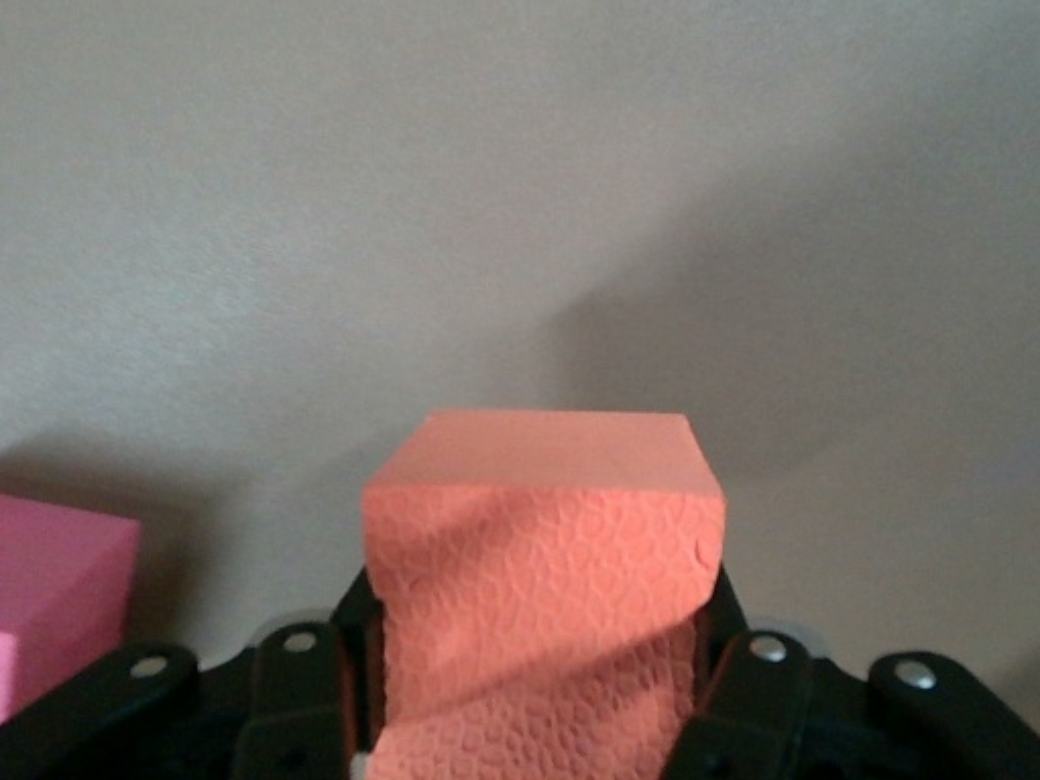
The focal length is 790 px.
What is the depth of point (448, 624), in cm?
12.7
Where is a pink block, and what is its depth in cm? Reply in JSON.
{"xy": [33, 575], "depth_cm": 20.1}
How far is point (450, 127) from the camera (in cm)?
22.5
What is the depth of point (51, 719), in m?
0.095
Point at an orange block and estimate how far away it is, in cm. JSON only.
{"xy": [544, 546], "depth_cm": 12.6}
